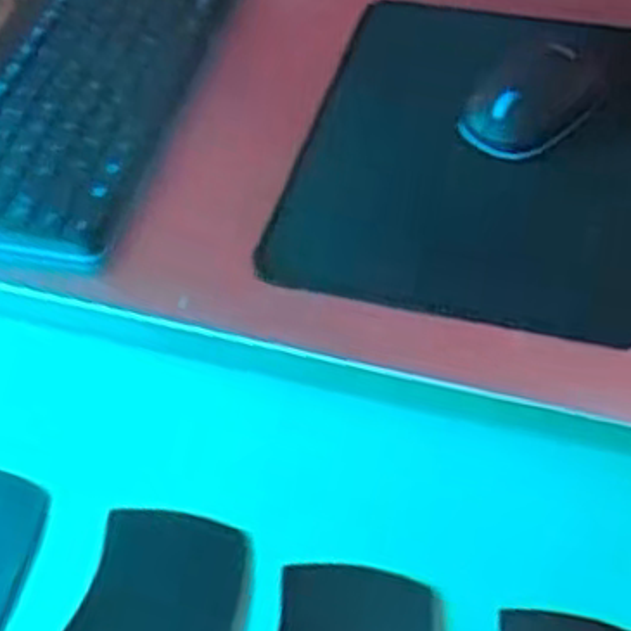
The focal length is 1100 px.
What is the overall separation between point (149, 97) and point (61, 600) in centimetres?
31.0

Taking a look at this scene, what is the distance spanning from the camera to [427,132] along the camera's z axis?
62.9cm

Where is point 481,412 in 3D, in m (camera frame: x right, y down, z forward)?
(0.082, 0.048, 0.543)

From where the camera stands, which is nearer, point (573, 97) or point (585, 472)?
point (585, 472)

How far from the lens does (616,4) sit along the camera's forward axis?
71.5cm

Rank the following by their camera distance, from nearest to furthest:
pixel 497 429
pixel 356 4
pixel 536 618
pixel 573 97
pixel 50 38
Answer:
1. pixel 536 618
2. pixel 497 429
3. pixel 573 97
4. pixel 50 38
5. pixel 356 4

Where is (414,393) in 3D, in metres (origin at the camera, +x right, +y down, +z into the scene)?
(0.049, 0.039, 0.551)

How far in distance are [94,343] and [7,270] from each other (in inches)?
2.59

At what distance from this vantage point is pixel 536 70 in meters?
0.627

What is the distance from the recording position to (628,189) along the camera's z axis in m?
0.613

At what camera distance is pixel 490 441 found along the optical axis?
0.548 meters

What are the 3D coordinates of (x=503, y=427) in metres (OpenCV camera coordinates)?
(0.093, 0.055, 0.544)

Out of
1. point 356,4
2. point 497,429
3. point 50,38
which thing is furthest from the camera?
point 356,4

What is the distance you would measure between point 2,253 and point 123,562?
0.195 meters

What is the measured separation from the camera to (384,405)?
56.3cm

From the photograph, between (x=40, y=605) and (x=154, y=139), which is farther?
(x=154, y=139)

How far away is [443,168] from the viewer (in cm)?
62.5

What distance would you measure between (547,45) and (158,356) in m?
0.287

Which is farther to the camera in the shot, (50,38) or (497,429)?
(50,38)

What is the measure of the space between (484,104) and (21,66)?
0.293m

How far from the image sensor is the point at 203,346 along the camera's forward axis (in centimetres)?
58.0

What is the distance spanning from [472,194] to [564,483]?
6.92 inches

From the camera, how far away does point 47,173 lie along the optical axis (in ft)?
2.065
